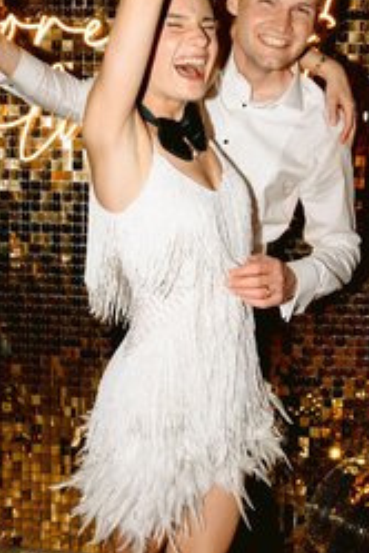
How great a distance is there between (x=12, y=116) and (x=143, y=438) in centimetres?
165

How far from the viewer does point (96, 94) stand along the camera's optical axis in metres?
1.40

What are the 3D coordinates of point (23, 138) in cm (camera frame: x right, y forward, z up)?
(-64, 281, 55)

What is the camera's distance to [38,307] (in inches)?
120

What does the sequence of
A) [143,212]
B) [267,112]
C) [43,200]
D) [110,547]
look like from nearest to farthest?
1. [143,212]
2. [110,547]
3. [267,112]
4. [43,200]

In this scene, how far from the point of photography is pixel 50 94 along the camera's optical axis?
2396 millimetres

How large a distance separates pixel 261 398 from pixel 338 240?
0.69 meters

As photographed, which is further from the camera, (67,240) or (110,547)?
(67,240)

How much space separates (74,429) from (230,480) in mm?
1524

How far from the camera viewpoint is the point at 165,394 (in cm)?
170

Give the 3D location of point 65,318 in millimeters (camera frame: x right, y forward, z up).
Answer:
(-502, 3046, -171)

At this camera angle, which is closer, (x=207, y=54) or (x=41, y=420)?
(x=207, y=54)

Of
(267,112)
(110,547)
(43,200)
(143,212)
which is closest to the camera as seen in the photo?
(143,212)

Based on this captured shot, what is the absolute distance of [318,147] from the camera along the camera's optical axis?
2375 mm

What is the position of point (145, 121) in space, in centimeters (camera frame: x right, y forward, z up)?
(-9, 163, 36)

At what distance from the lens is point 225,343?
1.75 m

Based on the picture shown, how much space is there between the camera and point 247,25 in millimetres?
2231

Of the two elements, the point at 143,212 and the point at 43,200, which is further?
the point at 43,200

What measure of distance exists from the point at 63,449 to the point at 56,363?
15.6 inches

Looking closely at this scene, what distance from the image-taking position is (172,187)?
5.22 ft

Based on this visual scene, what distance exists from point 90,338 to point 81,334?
0.04 meters

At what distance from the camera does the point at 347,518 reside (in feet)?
8.23

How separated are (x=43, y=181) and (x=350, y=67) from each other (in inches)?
51.5
